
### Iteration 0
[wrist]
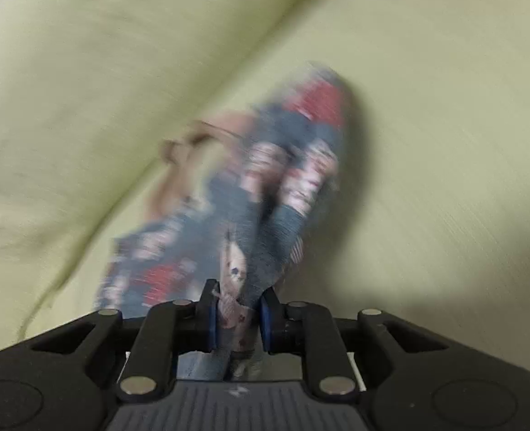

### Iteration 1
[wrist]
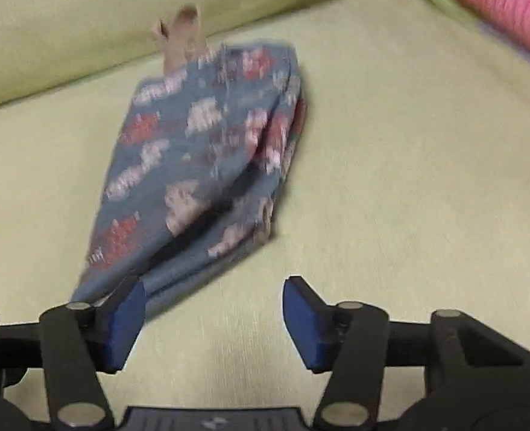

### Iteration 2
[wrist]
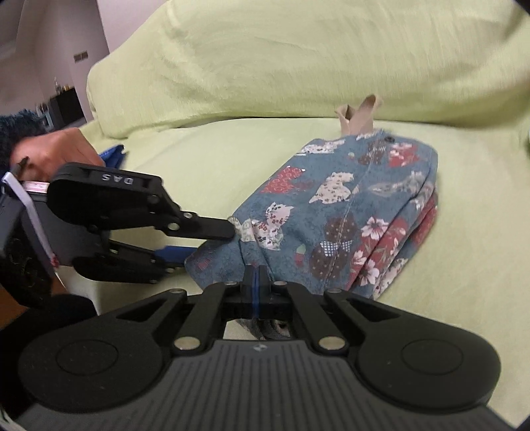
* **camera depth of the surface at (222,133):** 21.8 inches.
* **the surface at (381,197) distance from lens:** 6.9 inches.
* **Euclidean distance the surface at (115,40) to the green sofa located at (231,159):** 68.9 inches.
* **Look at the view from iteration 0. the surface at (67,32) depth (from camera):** 15.4 inches.
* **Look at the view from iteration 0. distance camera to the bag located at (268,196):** 6.3 inches.
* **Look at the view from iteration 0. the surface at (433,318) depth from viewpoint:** 5.1 inches.
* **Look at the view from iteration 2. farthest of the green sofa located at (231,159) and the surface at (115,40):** The surface at (115,40).
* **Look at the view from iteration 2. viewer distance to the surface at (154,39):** 22.2 inches.
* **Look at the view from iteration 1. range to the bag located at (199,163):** 12.2 inches.
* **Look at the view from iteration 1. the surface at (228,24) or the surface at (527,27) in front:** The surface at (527,27).
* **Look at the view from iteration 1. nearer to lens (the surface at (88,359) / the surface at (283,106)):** The surface at (88,359).
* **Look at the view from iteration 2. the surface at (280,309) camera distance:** 3.7 inches.
